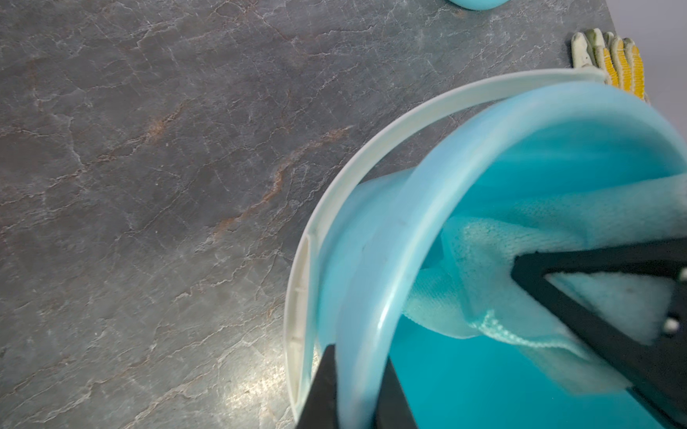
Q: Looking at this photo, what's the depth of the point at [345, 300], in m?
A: 0.078m.
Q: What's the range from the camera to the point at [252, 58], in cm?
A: 26.5cm.
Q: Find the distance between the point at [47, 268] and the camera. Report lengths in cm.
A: 21.3cm.
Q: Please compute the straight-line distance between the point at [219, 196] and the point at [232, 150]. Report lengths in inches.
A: 1.7in.
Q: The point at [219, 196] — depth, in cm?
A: 24.9cm.
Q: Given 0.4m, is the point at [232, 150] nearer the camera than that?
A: Yep.
